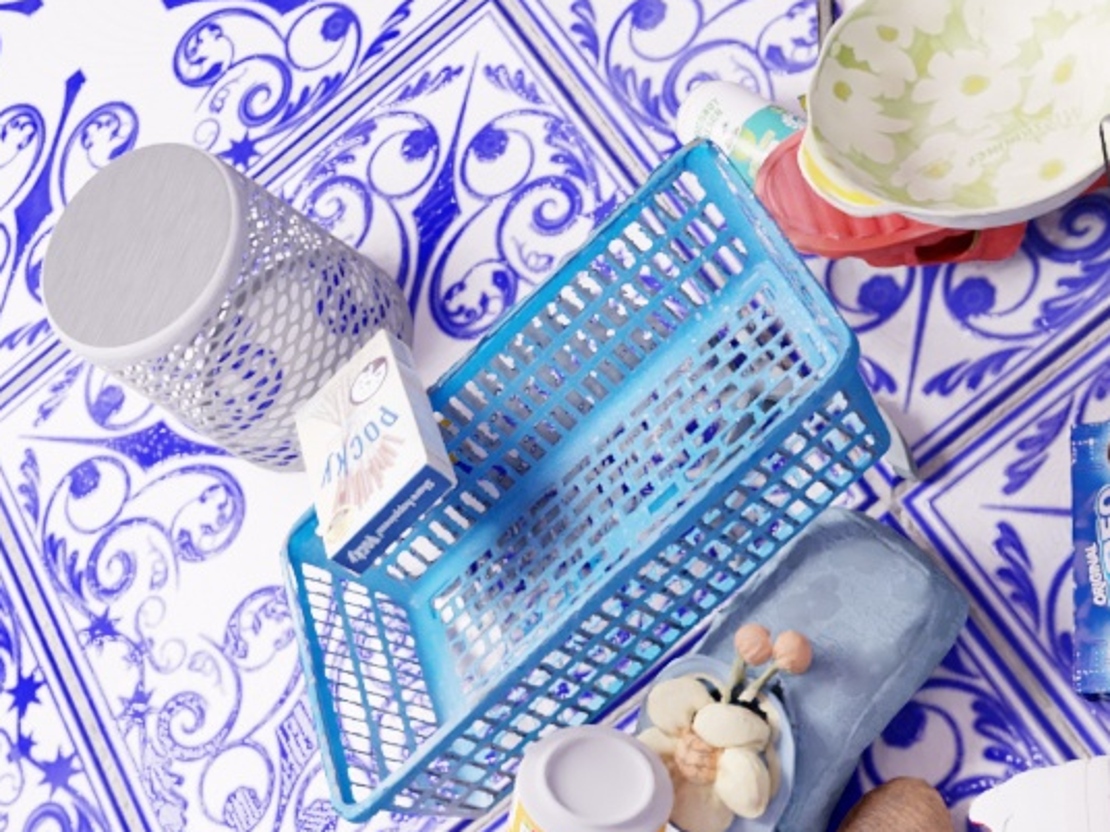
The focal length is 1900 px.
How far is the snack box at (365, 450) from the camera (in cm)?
109.7
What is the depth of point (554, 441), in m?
1.00
